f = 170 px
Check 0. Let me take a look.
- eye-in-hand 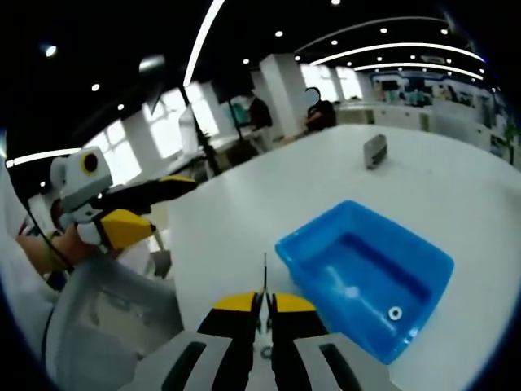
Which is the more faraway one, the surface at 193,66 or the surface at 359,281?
Farther: the surface at 193,66
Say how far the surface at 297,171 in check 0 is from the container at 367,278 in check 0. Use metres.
The distance is about 0.383 metres.
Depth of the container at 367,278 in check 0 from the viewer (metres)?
It's roughly 0.162 metres from the lens.
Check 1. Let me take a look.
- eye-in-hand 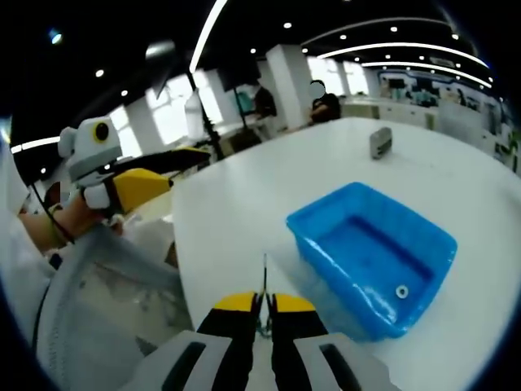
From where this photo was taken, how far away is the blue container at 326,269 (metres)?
0.149 metres.
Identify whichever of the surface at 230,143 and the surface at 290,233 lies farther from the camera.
That would be the surface at 230,143.
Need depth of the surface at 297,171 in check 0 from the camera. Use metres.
Estimated at 0.495 metres.
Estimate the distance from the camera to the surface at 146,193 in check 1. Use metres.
0.101 metres.
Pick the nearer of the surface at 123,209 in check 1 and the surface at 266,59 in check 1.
The surface at 123,209 in check 1.
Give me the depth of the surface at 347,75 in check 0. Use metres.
Depth: 4.315 metres.
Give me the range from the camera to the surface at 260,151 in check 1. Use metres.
Close to 0.661 metres.
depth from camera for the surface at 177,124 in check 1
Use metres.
The camera is 3.185 metres from the surface at 177,124 in check 1.
